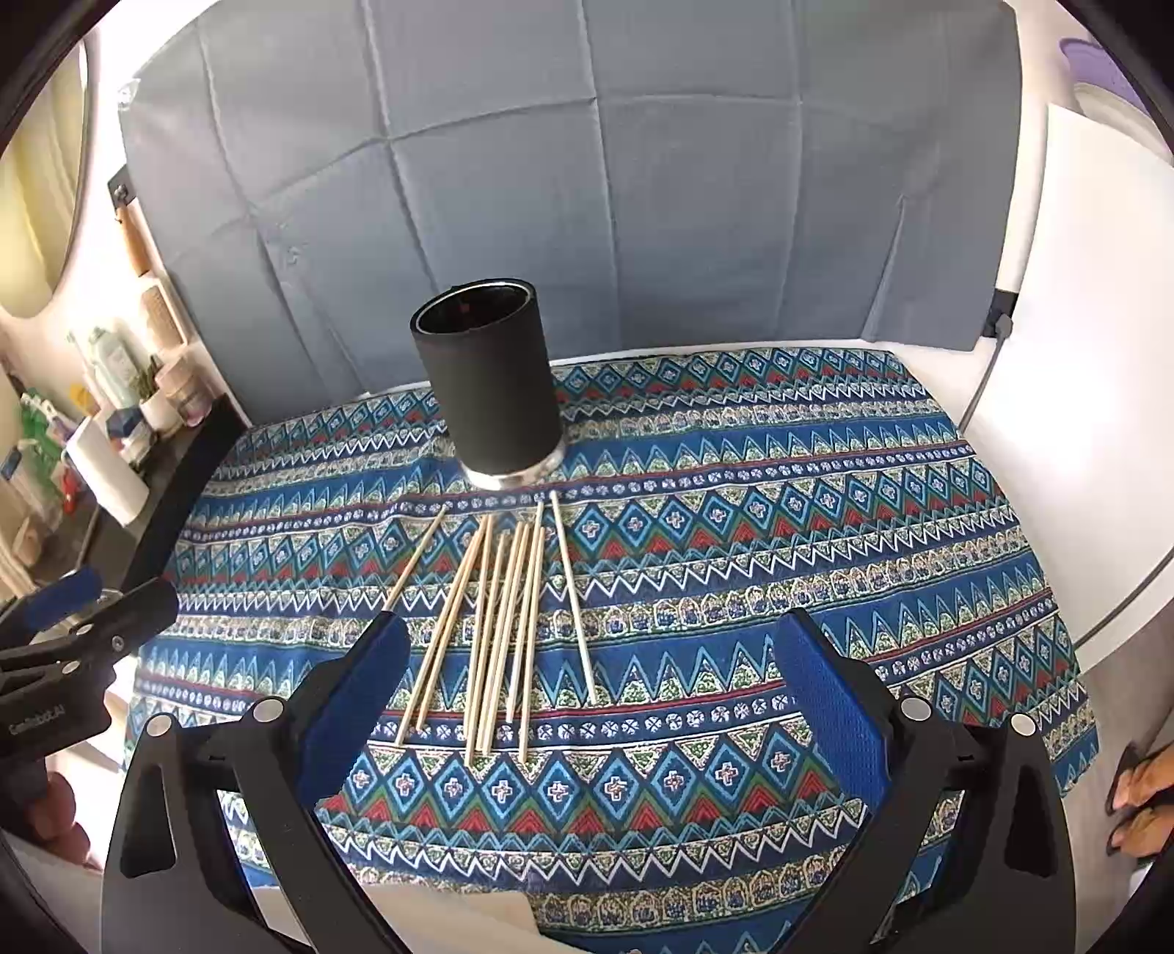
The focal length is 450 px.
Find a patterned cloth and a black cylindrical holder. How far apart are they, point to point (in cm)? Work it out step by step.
Patterned cloth: at (731, 488), depth ≈ 39.6 cm
Black cylindrical holder: at (478, 336), depth ≈ 31.7 cm
Difference across the image ≈ 24.0 cm
Depth difference = 39.6 − 31.7 = 7.9 cm
Total distance = √(difference across the image² + depth difference²) = √(24.0² + 7.9²) = 25.3 cm
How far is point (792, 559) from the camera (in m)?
0.340
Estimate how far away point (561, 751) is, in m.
0.264
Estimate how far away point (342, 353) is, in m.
0.509
